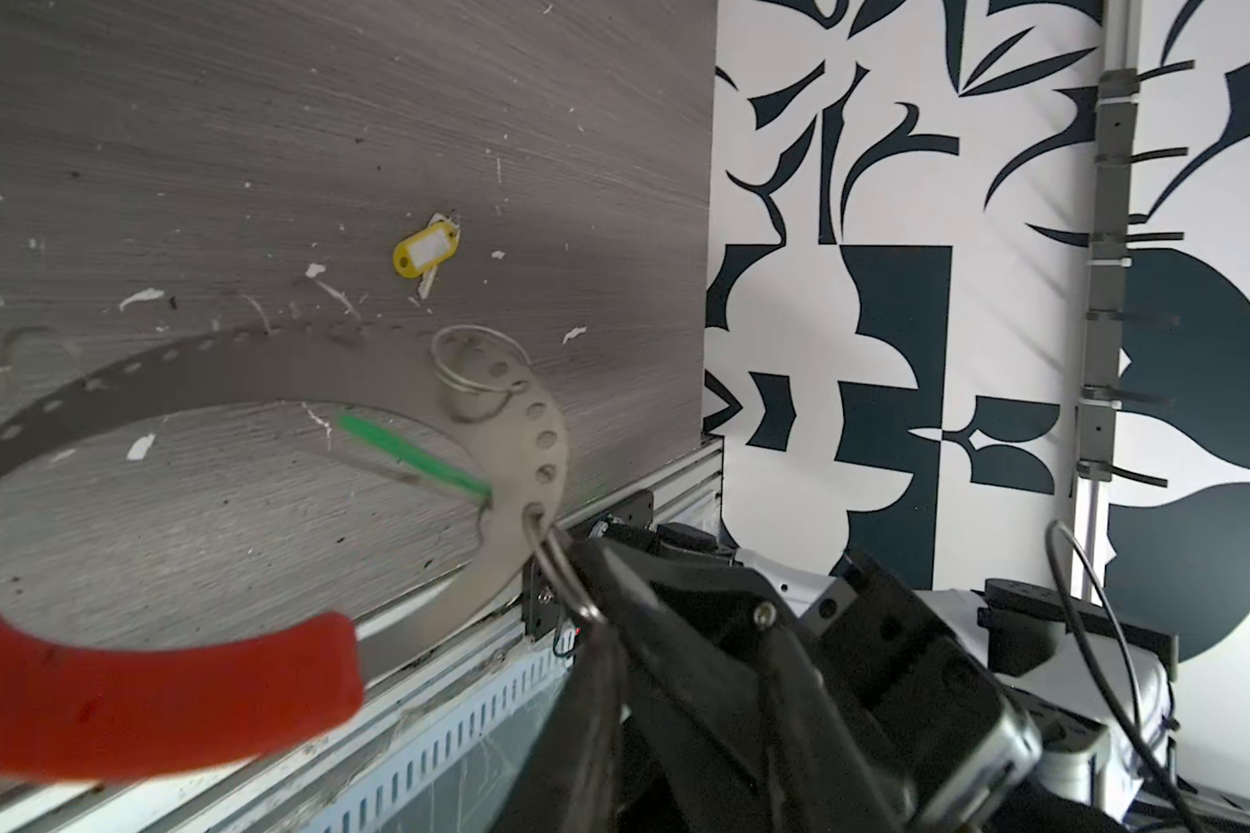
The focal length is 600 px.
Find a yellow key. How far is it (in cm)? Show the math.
Location: (425, 251)
Edge pixels: (407, 278), (446, 216)
Apparent size = sqrt((446 - 407)**2 + (278 - 216)**2) = 73 px
Physical size ~ 4.6 cm
Depth = focal length * physical size / apparent size = 600 * 4.6 / 73 = 37.8 cm
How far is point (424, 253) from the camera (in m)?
0.38
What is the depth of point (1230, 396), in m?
0.61
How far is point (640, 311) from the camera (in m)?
0.64
